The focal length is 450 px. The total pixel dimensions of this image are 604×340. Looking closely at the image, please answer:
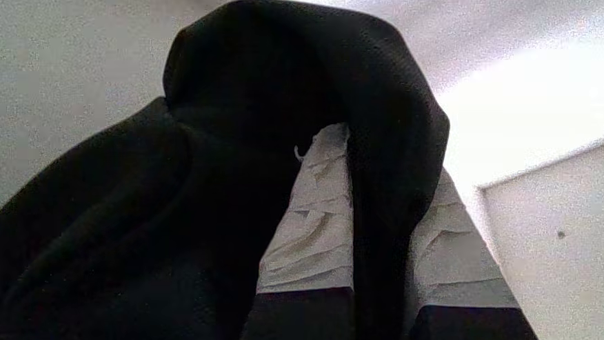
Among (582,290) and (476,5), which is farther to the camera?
(582,290)

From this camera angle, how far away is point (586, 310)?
565 millimetres

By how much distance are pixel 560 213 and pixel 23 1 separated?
661 mm

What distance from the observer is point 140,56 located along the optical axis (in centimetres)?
31.0

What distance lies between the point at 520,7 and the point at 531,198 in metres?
0.345

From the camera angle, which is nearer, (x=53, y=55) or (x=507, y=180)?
(x=53, y=55)

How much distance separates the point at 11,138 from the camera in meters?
0.224

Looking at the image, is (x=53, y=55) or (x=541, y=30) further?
(x=541, y=30)

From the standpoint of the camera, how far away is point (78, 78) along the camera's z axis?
267 millimetres

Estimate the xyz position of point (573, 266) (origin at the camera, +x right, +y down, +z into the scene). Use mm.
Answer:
(370, 132, 592)

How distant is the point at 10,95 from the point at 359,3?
0.291 metres

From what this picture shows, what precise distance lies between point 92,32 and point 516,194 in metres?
0.619

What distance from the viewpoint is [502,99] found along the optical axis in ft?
1.738

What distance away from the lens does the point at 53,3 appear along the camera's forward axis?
278mm

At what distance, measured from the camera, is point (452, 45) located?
1.493 ft

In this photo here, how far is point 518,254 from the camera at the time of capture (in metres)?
0.646

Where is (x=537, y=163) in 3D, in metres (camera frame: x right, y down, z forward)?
(0.353, -0.009, 0.652)
